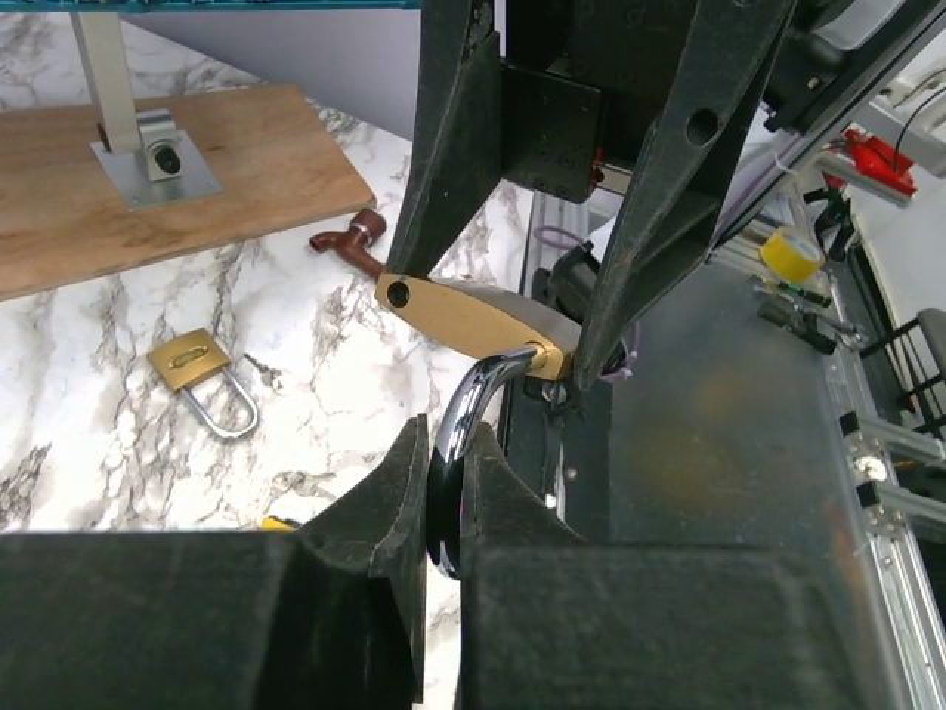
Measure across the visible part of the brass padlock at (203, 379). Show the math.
Physical size ≈ 11.2 cm
Endpoints: (173, 339), (246, 434)
Apparent size = sqrt((246 - 173)^2 + (434 - 339)^2) = 120 px
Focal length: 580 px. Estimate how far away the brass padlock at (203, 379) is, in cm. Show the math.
Distance from the camera = focal length * physical size / apparent size = 580 * 11.2 / 120 = 54.1 cm
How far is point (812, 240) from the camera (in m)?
1.09
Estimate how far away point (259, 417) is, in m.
0.54
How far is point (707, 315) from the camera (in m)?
0.85
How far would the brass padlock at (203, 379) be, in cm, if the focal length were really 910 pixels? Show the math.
Distance from the camera = focal length * physical size / apparent size = 910 * 11.2 / 120 = 84.9 cm
